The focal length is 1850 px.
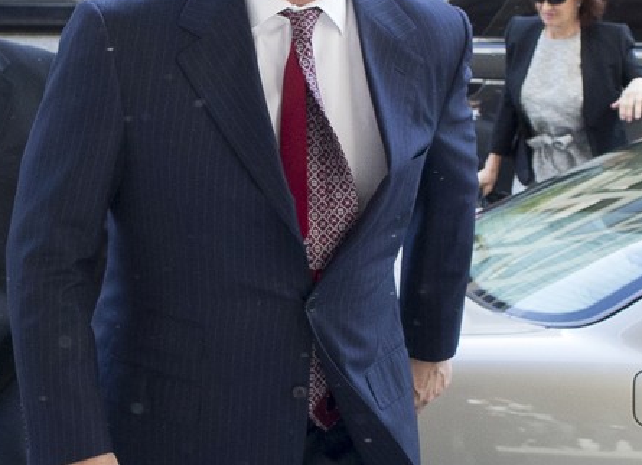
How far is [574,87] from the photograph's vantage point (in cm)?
628

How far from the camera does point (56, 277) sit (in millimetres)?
2679

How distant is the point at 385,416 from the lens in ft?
9.43

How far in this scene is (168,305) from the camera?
278 centimetres

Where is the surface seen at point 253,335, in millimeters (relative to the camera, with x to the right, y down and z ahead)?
(-102, 154, 2777)

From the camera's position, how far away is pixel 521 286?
14.4ft

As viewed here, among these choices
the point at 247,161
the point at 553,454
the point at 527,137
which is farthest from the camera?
the point at 527,137

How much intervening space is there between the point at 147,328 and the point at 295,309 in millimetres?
227

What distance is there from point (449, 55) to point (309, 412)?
2.07ft

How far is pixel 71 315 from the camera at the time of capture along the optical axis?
2.68 meters

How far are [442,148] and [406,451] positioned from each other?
50cm

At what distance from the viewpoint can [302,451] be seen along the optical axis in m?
2.84

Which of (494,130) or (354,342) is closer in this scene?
(354,342)

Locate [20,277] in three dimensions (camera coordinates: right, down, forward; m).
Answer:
(-0.44, 0.07, 2.70)

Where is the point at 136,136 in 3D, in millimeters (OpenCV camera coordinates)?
(-272, -141, 2731)

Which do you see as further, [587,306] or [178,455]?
[587,306]

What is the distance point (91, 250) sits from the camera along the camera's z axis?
271 centimetres

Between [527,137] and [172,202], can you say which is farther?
[527,137]

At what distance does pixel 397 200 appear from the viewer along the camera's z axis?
2.86 m

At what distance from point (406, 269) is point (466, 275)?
4.2 inches

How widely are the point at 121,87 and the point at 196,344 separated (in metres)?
0.40

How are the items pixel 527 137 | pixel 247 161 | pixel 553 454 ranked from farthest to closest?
1. pixel 527 137
2. pixel 553 454
3. pixel 247 161

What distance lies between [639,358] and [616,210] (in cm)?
79
